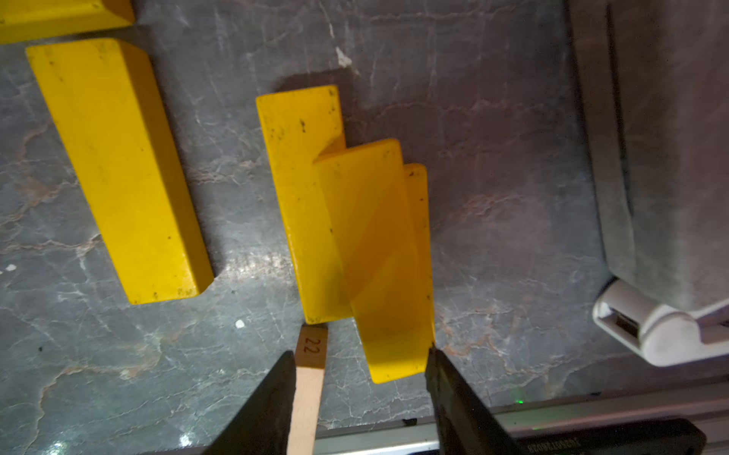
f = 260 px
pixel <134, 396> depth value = 13.9 cm
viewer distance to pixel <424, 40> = 10.3 cm
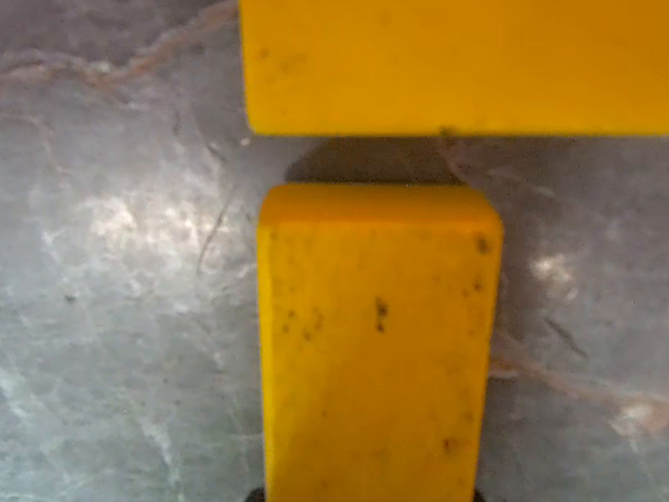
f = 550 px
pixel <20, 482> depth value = 10.4 cm
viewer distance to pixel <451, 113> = 5.9 cm
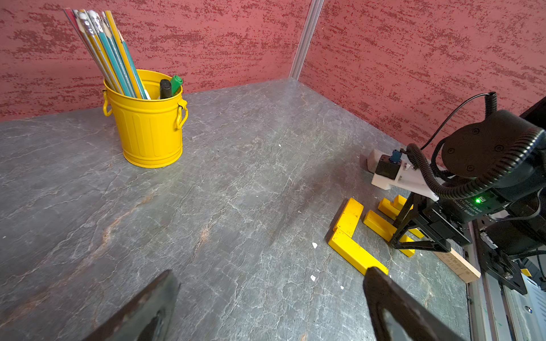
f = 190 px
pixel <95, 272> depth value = 20.8 cm
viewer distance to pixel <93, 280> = 20.3 cm
